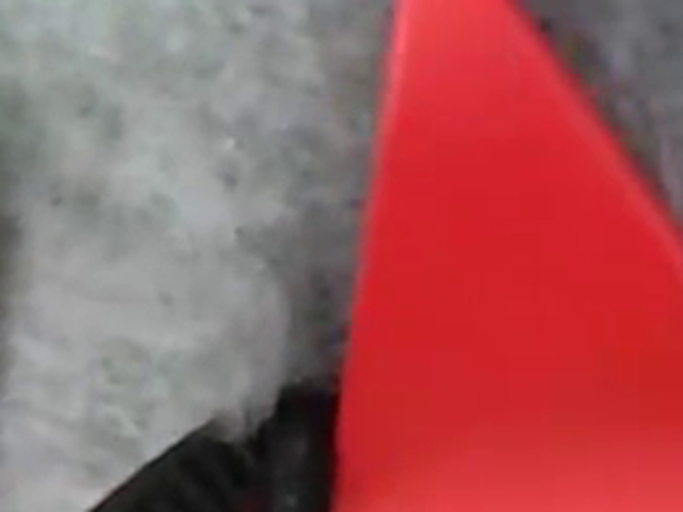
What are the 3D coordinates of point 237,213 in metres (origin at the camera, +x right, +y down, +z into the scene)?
(-0.009, -0.004, 0.107)

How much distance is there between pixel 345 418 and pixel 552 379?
0.065 feet

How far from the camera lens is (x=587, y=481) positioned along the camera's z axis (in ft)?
0.362

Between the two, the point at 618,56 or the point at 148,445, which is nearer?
the point at 618,56

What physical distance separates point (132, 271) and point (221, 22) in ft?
0.084

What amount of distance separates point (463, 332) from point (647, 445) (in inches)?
0.81

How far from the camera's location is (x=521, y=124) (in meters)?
0.094

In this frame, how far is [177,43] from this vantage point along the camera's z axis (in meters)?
0.100

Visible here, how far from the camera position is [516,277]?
0.101 metres

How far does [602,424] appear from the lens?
10.7 cm

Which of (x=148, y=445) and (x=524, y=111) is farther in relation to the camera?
(x=148, y=445)

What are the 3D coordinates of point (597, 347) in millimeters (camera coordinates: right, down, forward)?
(23, 8, 103)

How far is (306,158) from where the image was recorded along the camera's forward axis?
104 mm

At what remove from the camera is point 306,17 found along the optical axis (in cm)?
9.8

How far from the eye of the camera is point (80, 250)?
0.364 ft

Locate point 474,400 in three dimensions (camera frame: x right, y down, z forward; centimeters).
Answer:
(1.2, 1.3, 10.8)

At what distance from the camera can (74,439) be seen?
0.396 feet

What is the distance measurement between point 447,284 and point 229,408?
0.027 m
